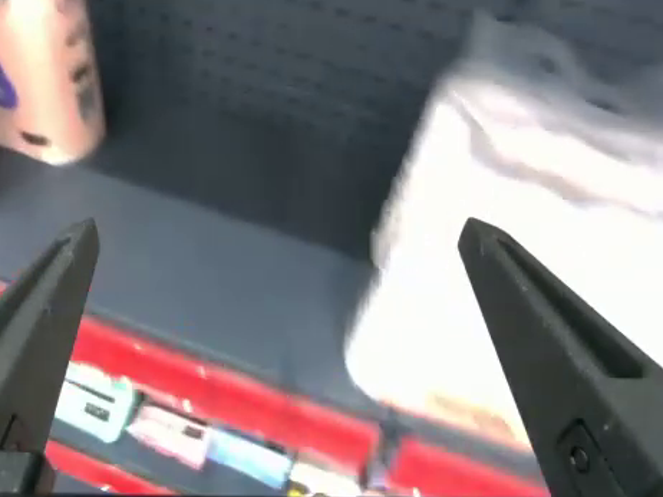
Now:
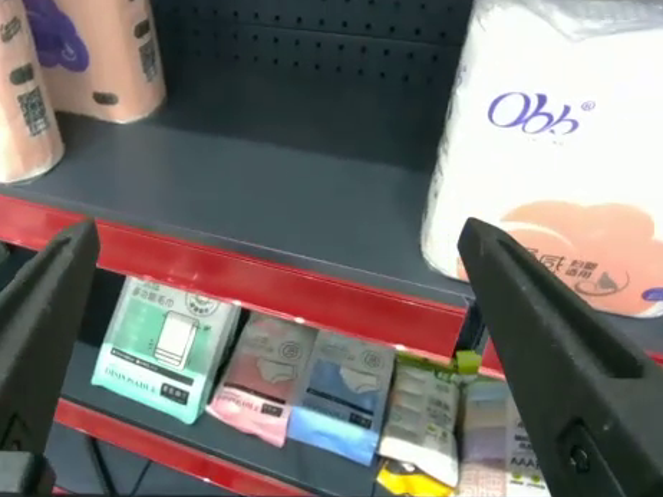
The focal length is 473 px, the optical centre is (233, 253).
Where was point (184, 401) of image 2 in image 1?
[105, 419]
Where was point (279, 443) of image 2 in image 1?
[196, 465]
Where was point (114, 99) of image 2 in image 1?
[45, 141]
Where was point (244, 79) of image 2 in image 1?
[190, 118]
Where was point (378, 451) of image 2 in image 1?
[288, 476]
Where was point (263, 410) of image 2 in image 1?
[183, 433]
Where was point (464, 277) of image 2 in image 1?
[381, 399]
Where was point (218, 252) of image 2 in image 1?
[147, 347]
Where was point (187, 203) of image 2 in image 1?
[118, 283]
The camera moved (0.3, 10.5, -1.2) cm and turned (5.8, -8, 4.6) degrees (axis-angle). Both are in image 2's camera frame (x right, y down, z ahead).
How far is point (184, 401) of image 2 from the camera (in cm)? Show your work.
Same point in image 1: (105, 419)
Lens distortion: small
With the camera's turn undone = (105, 419) rotated by (-5.8, 8, -4.6) degrees = (186, 477)
Disparity in y = 477 - 401 = 76 px
Pixels from centre = 477 - 253 = 224 px
Depth = (focal length * move down - pixels from centre * move ahead) / disparity = (473 * 10.5 - 224 * (-1.2)) / 76 = (4966.5 - (-268.8)) / 76 = 5235.3 / 76 = 68.9 cm
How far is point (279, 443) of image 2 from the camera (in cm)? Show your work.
Same point in image 1: (196, 465)
Lens distortion: small
With the camera's turn undone = (196, 465) rotated by (-5.8, 8, -4.6) degrees = (282, 526)
Disparity in y = 526 - 443 = 83 px
Pixels from centre = 526 - 253 = 273 px
Depth = (focal length * move down - pixels from centre * move ahead) / disparity = (473 * 10.5 - 273 * (-1.2)) / 83 = (4966.5 - (-327.6)) / 83 = 5294.1 / 83 = 63.8 cm
